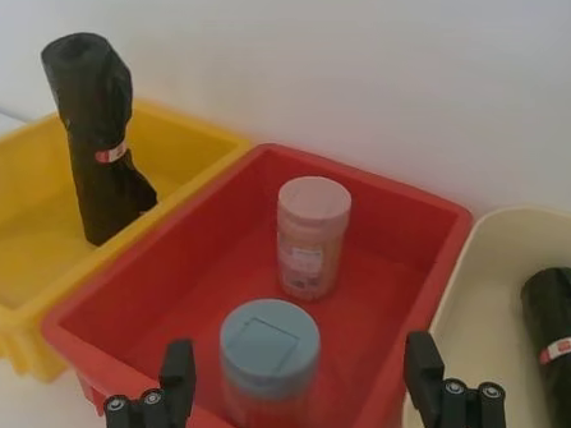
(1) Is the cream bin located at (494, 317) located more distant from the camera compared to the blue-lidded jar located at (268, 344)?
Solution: Yes
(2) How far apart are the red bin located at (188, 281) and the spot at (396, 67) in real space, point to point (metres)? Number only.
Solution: 0.218
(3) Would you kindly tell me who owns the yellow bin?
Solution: Sorry, the photo can't show that.
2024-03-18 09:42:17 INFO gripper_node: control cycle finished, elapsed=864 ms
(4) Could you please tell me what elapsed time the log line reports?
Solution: 864 ms
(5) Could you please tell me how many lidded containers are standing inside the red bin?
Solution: There are two lidded containers in the red bin.
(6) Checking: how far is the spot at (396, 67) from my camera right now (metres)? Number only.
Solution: 0.368
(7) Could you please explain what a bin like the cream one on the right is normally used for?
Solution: It is normally used for holding, sorting or storing items.
